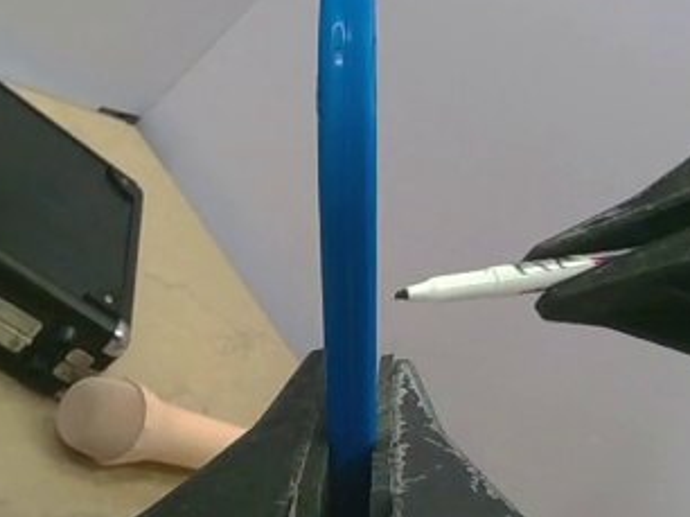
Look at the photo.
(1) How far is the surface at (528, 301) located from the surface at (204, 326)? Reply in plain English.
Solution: It's about 291 mm.
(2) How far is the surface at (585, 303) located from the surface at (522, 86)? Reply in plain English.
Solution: It's about 578 mm.
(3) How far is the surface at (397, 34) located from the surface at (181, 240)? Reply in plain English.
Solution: It's about 296 mm.
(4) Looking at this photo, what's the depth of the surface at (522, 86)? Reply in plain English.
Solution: Roughly 822 mm from the viewpoint.
